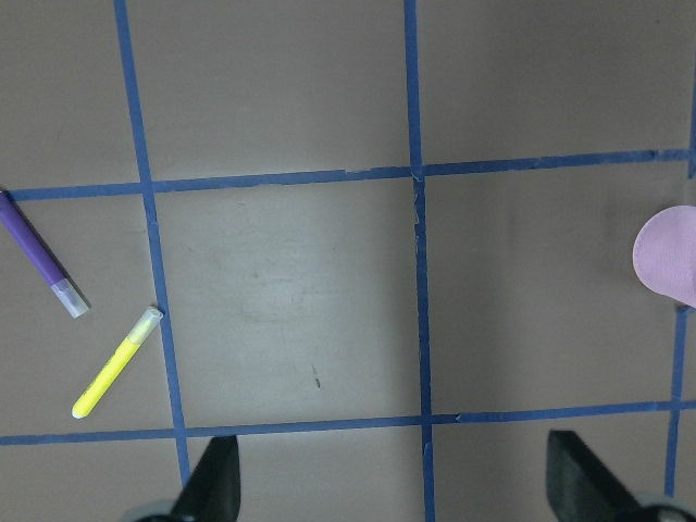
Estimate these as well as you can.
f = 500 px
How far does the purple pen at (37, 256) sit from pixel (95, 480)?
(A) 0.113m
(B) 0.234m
(B)

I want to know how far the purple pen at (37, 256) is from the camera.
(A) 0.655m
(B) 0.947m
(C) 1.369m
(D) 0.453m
(D)

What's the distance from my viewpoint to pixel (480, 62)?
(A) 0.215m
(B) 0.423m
(B)

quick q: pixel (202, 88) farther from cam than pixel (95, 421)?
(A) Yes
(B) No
(B)

